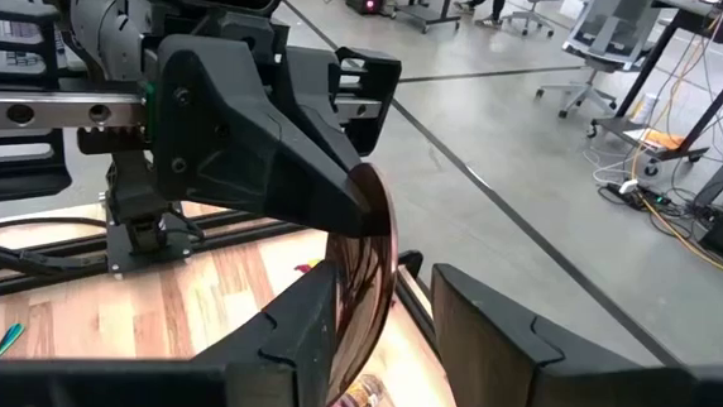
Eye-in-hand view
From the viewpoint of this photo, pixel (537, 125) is 132 in away.
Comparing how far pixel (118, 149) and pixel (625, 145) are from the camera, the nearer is pixel (118, 149).
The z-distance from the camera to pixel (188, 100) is 5 in.
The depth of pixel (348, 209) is 5 in.
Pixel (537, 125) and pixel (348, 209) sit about 141 in from each other.
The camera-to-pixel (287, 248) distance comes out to 29 in.
